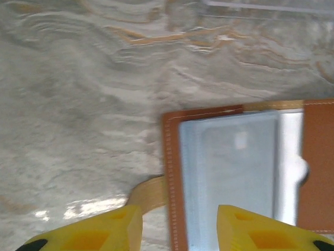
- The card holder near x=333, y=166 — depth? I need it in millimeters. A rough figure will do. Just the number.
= 161
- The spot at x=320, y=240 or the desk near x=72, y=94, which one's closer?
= spot at x=320, y=240
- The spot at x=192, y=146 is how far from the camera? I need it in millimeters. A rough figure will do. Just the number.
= 144
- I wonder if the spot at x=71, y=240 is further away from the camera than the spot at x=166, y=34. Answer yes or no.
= no
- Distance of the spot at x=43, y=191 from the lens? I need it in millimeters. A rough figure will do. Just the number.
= 137
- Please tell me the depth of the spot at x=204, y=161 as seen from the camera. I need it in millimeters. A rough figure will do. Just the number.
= 142
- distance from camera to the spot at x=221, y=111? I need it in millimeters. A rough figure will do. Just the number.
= 152
